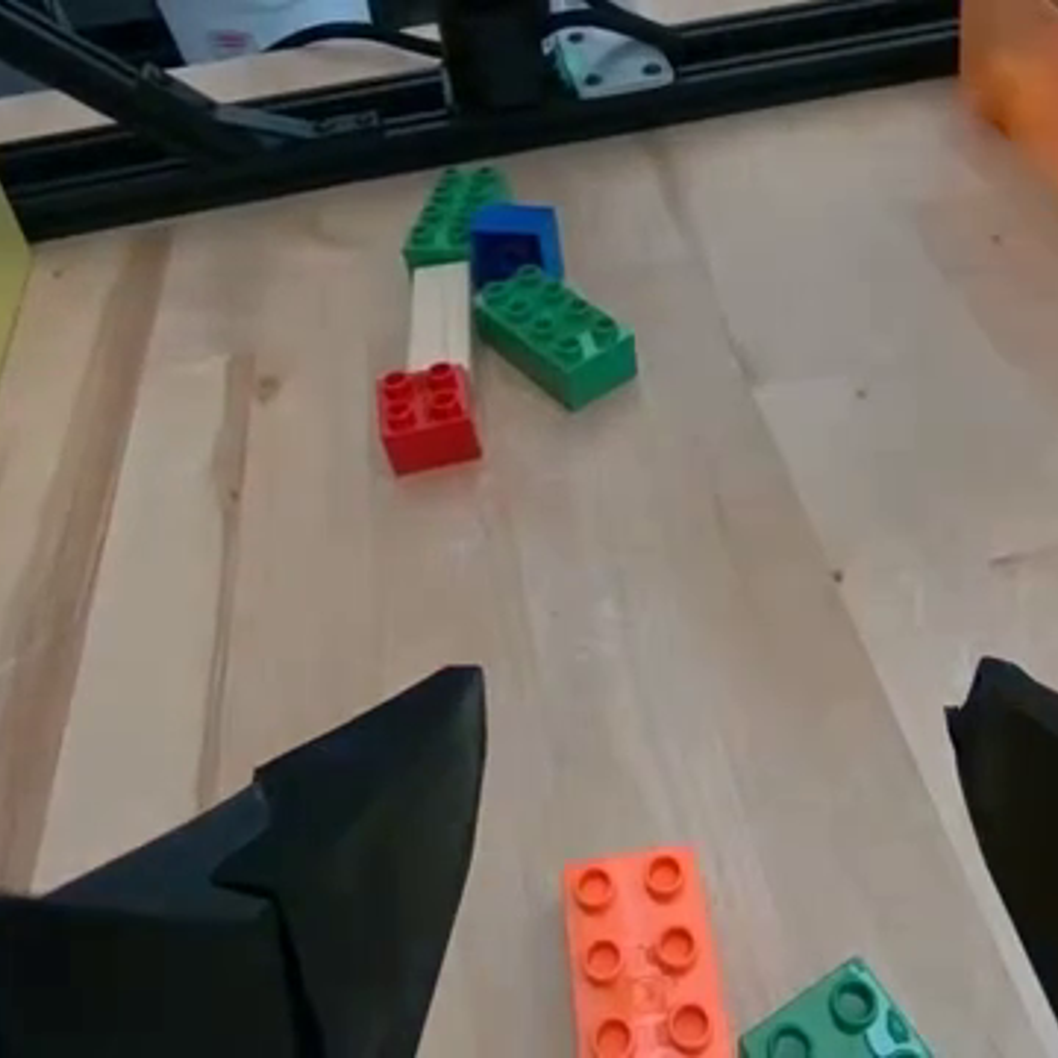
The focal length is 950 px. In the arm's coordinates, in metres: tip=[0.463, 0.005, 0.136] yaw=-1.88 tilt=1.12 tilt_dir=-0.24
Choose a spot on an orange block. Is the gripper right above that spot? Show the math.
Orange block: pixel (642, 947)
Where the gripper would land: (763, 1020)
Offset right in the picture ≈ -0.024 m
Offset up in the picture ≈ 0.014 m
Picture right, in the arm's axes = (cos(yaw), sin(yaw)) = (cos(-1.88), sin(-1.88)) = (-0.304, -0.953)
Picture up, in the arm's axes = (-sin(yaw), cos(yaw)) = (0.953, -0.304)
Move = offset right · picture right + offset up · picture up = -0.024 · (-0.304, -0.953) + 0.014 · (0.953, -0.304) = (0.021, 0.019) m
New position = tip + move = (0.463, 0.005) + (0.021, 0.019) = (0.484, 0.024) m
Distance to move = √(0.021² + 0.019²) = 0.028 m
Lined up (within 0.02 m)? 0.028 ≥ 0.02, so no
